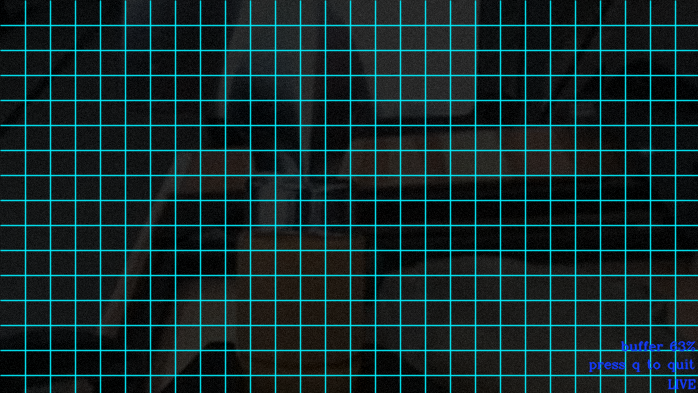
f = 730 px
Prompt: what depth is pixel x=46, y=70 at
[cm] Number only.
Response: 351.4

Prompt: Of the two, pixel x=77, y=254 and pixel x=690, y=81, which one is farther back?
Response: pixel x=77, y=254

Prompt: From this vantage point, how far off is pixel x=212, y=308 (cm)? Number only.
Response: 43.2

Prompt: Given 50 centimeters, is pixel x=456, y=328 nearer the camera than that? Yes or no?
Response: yes

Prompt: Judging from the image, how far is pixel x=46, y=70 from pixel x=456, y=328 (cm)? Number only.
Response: 370.8

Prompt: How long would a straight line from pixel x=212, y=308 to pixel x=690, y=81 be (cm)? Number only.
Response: 38.4

